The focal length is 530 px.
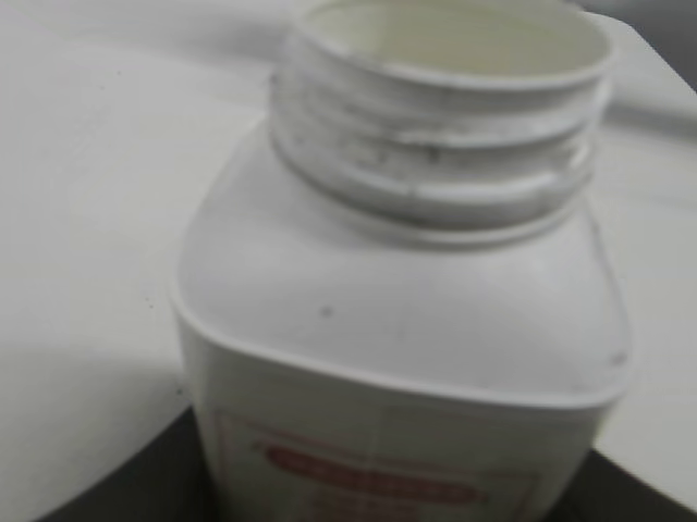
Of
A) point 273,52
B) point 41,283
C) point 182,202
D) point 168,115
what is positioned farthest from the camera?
point 273,52

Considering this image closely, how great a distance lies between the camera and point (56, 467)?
13.1 centimetres

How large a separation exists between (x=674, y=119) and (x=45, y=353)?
409 mm

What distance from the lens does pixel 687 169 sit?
0.324 metres

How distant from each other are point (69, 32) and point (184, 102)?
0.102 metres

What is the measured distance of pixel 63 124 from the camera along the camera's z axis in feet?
0.805

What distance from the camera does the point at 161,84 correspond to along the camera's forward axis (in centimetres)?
29.1

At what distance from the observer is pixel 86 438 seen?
0.139m

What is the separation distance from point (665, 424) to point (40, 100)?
0.953 ft

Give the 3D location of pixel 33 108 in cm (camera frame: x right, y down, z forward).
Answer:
(-14.6, -6.3, 25.1)

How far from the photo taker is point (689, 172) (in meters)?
0.321

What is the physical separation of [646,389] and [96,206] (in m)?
0.210

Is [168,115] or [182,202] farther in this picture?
[168,115]

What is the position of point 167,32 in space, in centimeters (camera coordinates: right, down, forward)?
(-11.5, -13.5, 34.4)

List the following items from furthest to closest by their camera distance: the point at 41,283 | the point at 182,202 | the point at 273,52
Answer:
the point at 273,52
the point at 182,202
the point at 41,283

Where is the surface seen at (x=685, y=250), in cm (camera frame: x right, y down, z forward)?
(15.9, 0.4, 25.5)

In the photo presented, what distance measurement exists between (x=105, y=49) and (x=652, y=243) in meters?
0.309

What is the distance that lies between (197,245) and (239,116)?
0.337ft

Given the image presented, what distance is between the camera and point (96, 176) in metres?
0.222

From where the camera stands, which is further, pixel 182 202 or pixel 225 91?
pixel 225 91

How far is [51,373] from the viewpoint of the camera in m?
0.152

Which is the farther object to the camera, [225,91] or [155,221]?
[225,91]

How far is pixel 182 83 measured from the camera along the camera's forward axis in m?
0.296
